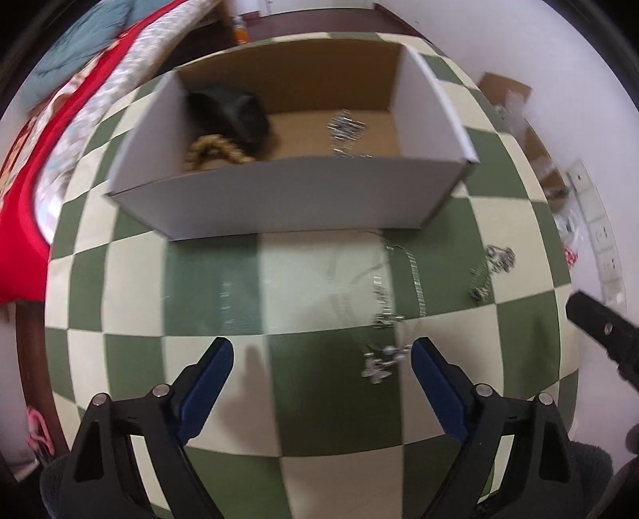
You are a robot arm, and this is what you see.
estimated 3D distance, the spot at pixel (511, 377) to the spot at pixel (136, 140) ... 28.8cm
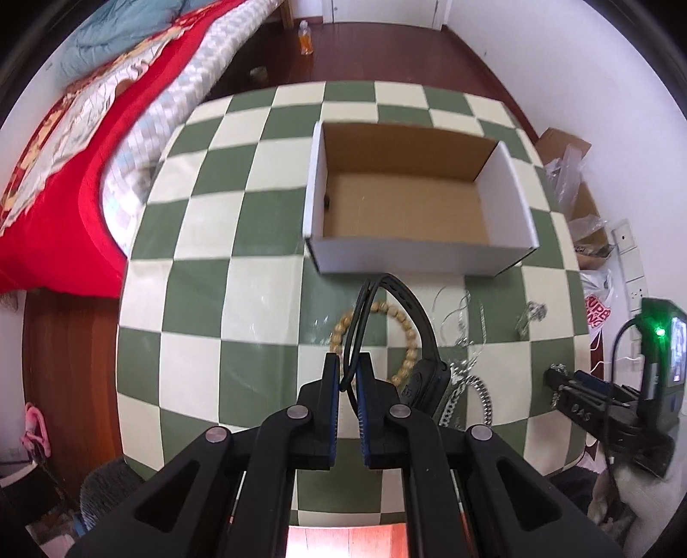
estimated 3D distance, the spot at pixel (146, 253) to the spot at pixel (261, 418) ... 22.8cm
